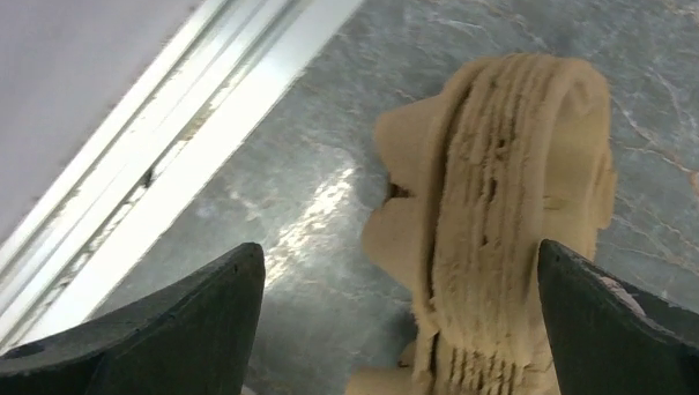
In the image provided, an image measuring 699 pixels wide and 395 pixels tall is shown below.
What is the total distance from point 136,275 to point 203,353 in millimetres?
186

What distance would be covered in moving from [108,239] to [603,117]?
24.8 centimetres

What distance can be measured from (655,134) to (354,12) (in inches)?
6.22

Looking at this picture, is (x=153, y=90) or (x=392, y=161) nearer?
(x=392, y=161)

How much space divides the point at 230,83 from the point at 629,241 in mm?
215

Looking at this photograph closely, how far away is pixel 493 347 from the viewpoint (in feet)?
0.533

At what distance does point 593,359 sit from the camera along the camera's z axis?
10.0 centimetres

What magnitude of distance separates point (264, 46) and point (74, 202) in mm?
129

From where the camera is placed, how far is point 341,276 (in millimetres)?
258

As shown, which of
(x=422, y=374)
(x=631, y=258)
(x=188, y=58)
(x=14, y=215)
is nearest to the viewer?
(x=422, y=374)

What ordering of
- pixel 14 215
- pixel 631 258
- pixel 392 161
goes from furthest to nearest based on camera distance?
pixel 14 215 → pixel 631 258 → pixel 392 161

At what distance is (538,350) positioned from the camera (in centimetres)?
16.3

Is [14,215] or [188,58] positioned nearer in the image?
[188,58]

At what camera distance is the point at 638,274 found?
23.4cm

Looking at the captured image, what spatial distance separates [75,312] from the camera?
284 millimetres

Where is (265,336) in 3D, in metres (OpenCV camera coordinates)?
(-0.043, 0.073, 0.268)

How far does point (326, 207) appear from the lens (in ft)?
0.836

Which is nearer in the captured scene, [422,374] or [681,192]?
[422,374]

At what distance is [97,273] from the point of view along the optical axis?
0.280 m

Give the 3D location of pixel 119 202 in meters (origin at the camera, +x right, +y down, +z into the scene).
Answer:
(-0.118, 0.003, 0.274)

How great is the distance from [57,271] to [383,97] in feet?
0.647

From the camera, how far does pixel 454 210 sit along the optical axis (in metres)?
0.164

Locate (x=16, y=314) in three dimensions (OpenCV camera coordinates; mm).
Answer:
(-179, 63, 291)
